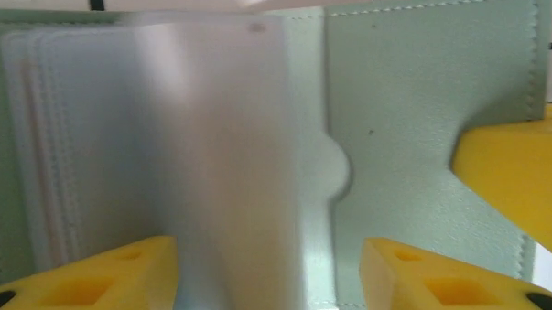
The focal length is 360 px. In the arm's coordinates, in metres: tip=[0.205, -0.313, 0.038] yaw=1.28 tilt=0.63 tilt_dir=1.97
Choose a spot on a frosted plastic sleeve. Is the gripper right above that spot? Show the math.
Frosted plastic sleeve: pixel (221, 176)
Going straight down, the gripper lands at: (260, 247)
Offset right in the image: about -0.011 m
Offset up in the image: about 0.021 m
Image right, in the arm's axes = (cos(yaw), sin(yaw)) = (cos(1.28), sin(1.28)) = (0.287, 0.958)
Image up, in the arm's axes = (-sin(yaw), cos(yaw)) = (-0.958, 0.287)
Move = offset right * image right + offset up * image up = -0.011 * (0.287, 0.958) + 0.021 * (-0.958, 0.287) = (-0.023, -0.005) m
Target = tip + move = (0.205, -0.313) + (-0.023, -0.005) = (0.182, -0.318) m
Length of the move = sqrt((-0.023)^2 + (-0.005)^2) = 0.024 m
Lined up (within 0.02 m)? 0.024 >= 0.02, so no
